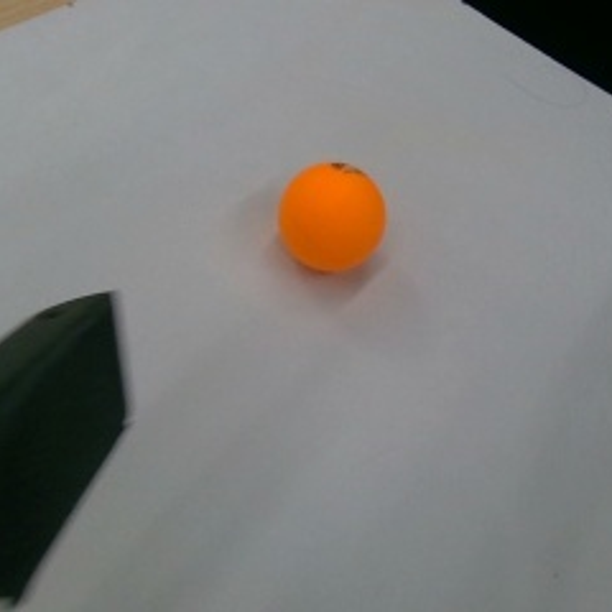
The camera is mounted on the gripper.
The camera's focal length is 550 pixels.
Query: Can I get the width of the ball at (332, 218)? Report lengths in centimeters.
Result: About 4.1cm
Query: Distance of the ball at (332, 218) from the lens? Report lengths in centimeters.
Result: About 19.3cm
